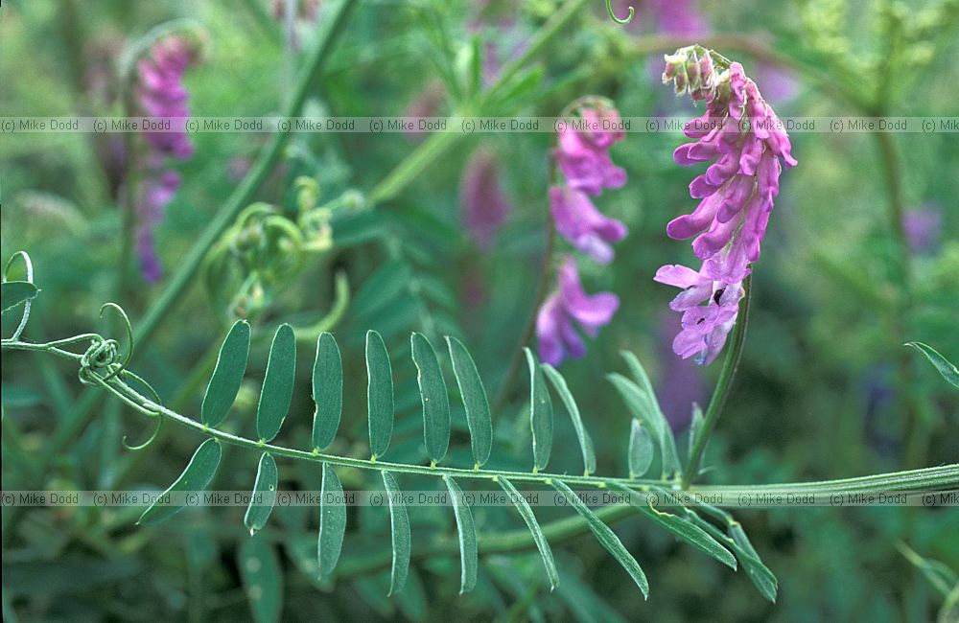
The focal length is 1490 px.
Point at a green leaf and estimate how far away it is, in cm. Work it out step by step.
Position in the image: (473, 401)
Edges: (455, 337), (485, 463)
Size in pixels = sqrt((485 - 455)**2 + (463 - 337)**2) = 130 px
True size ~ 2.1 cm
Depth = focal length * true size / size in pixels = 1490 * 2.1 / 130 = 24.1 cm
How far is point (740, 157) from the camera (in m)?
0.218
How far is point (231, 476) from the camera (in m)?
0.348
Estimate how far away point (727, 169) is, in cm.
21.8
